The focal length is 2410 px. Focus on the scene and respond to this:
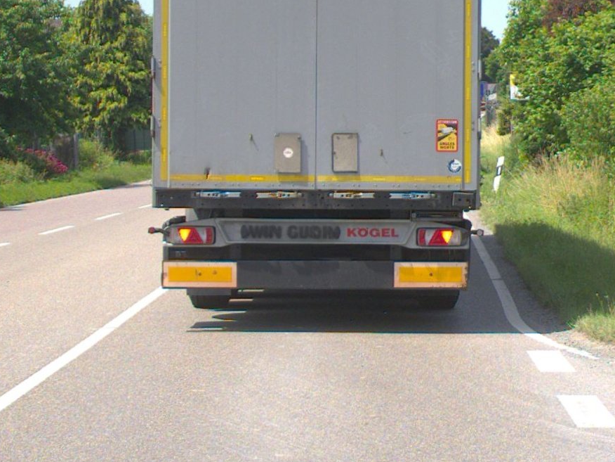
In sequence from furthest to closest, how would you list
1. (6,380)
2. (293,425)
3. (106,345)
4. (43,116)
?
(43,116) > (106,345) > (6,380) > (293,425)

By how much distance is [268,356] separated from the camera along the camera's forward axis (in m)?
17.0

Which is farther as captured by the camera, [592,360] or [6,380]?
[592,360]

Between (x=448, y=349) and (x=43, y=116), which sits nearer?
(x=448, y=349)

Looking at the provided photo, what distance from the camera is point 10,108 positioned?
223ft

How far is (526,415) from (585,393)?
1.20m

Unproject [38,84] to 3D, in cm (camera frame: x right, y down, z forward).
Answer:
(-763, -412, 6851)

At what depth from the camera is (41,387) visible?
48.3ft

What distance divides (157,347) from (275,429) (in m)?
4.84

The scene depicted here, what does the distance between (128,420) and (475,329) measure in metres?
6.36

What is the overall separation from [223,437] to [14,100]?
5663cm

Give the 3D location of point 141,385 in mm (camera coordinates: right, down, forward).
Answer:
(-1023, 946, 14873)

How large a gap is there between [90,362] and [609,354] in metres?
3.69

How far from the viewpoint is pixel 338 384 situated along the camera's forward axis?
15.0 m

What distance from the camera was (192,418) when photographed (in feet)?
43.2

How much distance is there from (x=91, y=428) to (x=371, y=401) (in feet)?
6.68

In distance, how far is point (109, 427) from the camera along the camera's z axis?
12.8 m

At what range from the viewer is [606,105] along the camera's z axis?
48.4 meters

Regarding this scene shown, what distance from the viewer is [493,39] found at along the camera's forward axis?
1806 centimetres

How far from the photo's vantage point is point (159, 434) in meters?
12.5

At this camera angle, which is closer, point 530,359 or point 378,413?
point 378,413

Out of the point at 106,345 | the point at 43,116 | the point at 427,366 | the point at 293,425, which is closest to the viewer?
the point at 293,425

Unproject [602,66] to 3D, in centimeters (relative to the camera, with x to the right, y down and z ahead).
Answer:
(684, -377, 5550)
